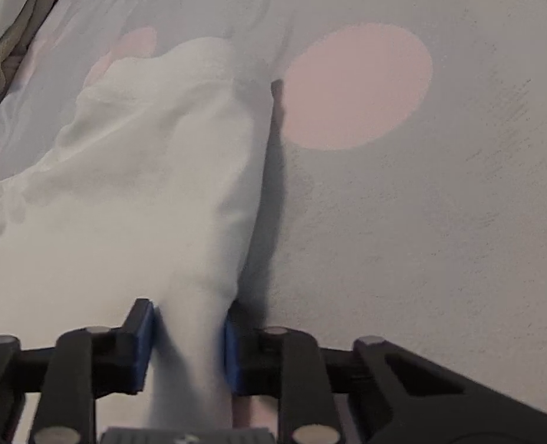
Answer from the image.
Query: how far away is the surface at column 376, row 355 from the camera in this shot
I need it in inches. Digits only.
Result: 3.4
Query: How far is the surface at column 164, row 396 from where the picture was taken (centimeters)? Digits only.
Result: 11.7
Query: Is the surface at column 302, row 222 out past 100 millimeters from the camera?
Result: yes
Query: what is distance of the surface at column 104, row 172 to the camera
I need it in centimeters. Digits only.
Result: 16.7
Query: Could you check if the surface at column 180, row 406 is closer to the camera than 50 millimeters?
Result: no
